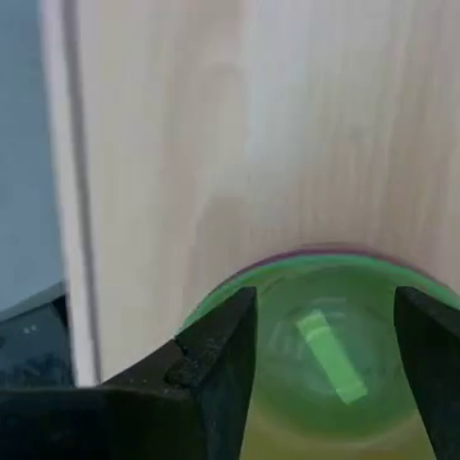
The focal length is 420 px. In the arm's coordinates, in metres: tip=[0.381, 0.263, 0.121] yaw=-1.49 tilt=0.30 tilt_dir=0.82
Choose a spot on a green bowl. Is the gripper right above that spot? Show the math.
Green bowl: pixel (331, 390)
Going straight down, the gripper lands at: (342, 268)
Error right in the image ≈ -0.003 m
Error up in the image ≈ -0.048 m
Image right, in the arm's axes = (cos(yaw), sin(yaw)) = (cos(-1.49), sin(-1.49)) = (0.081, -0.997)
Image up, in the arm's axes = (-sin(yaw), cos(yaw)) = (0.997, 0.081)
Move = error right * image right + error up * image up = -0.003 * (0.081, -0.997) + (-0.048) * (0.997, 0.081) = (-0.048, -0.001) m
Goal = tip + move = (0.381, 0.263) + (-0.048, -0.001) = (0.333, 0.262) m
Length of the move = sqrt((-0.048)^2 + (-0.001)^2) = 0.048 m
Lined up (within 0.02 m)? 0.048 >= 0.02, so no
